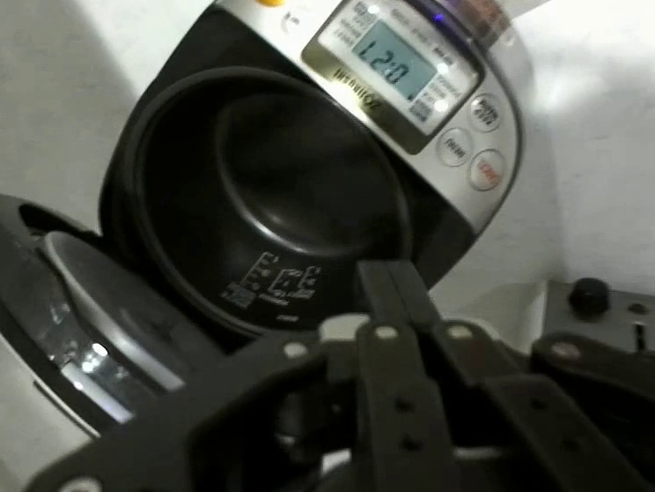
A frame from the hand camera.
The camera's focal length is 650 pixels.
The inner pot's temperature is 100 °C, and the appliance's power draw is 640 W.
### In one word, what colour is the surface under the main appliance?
White

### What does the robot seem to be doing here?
Reaching toward an open rice cooker

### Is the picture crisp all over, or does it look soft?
It looks rather soft and slightly blurry, with some bright glare.

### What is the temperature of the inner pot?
The inner pot's temperature is 100 °C.

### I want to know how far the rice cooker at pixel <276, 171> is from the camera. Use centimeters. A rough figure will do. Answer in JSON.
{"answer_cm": 43}

